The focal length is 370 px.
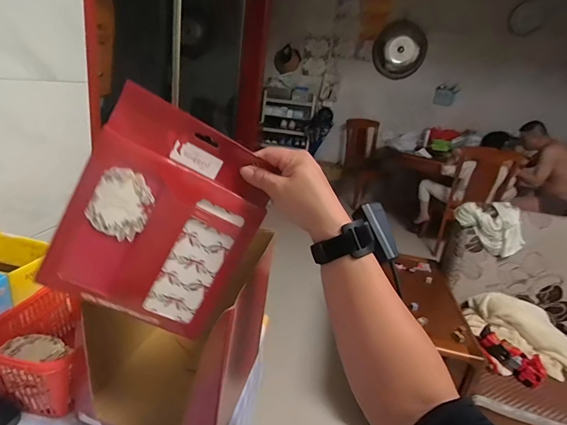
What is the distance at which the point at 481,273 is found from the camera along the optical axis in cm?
173.3

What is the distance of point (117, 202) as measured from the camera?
370 millimetres

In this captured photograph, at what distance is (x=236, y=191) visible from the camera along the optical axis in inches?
16.56

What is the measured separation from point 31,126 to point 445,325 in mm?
1458

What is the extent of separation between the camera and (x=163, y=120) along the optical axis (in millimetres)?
380

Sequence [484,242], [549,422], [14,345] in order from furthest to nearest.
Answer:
[484,242]
[549,422]
[14,345]

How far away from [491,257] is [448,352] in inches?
26.27

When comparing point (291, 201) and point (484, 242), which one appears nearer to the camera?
point (291, 201)

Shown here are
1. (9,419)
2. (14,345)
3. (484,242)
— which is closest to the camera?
(9,419)

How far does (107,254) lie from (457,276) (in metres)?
1.701

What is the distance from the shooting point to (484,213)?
1758mm

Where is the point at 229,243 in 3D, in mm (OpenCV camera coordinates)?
(-64, 36, 419)

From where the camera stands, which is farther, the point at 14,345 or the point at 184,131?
the point at 14,345

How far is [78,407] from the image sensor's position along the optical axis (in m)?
0.463

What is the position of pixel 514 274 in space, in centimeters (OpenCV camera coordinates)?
(104.7, 28.4, 175.6)

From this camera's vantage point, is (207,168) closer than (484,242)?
Yes

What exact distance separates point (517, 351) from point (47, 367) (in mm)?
1566

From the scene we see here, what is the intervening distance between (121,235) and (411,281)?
1.502 meters

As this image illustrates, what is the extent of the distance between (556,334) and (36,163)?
198.6 cm

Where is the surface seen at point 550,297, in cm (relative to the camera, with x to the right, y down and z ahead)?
(119.8, 38.4, 174.9)

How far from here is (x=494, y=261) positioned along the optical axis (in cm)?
173.7

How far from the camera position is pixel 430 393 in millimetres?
332

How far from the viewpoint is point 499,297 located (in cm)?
164.0
